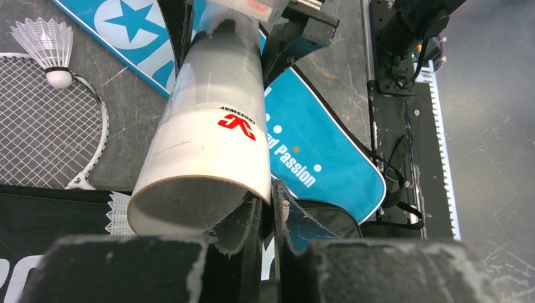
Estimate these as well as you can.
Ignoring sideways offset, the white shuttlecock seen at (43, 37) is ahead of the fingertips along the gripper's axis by twenty-five centimetres.
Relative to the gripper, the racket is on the left.
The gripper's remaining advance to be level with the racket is eighteen centimetres.
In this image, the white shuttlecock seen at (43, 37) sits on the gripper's left.
